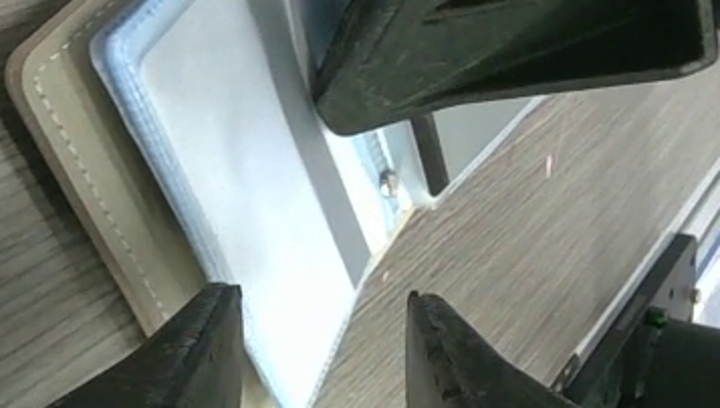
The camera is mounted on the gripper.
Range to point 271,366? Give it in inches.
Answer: Approximately 7.1 inches.
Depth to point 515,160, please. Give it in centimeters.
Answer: Maybe 29.8 centimeters.
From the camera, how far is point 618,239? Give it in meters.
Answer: Looks like 0.410 meters.
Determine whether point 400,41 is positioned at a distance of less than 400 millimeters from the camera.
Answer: Yes
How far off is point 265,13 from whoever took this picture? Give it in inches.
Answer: That's 6.7 inches.
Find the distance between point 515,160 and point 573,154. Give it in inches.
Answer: 2.2 inches
